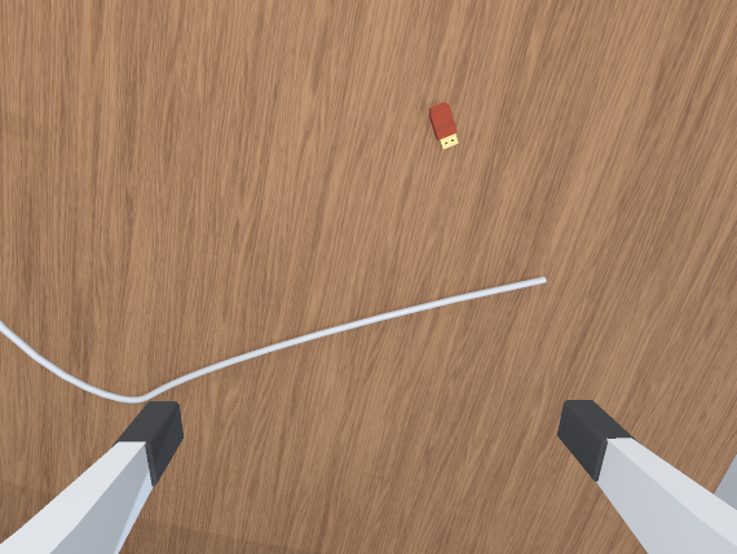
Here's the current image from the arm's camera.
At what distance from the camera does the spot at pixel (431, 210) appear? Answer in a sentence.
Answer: The z-distance from the camera to the spot at pixel (431, 210) is 349 millimeters.
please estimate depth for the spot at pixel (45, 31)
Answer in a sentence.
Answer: From where the picture was taken, the spot at pixel (45, 31) is about 292 millimeters away.
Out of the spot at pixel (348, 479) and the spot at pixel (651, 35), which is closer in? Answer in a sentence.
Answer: Out of the spot at pixel (348, 479) and the spot at pixel (651, 35), closest to the camera is the spot at pixel (651, 35).
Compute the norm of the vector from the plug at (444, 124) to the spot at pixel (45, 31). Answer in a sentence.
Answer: In the real scene, the plug at (444, 124) and the spot at pixel (45, 31) are separated by 336 millimeters, point to point.
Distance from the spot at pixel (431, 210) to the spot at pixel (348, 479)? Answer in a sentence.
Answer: The spot at pixel (431, 210) lies at a distance from the spot at pixel (348, 479) of about 310 millimeters.
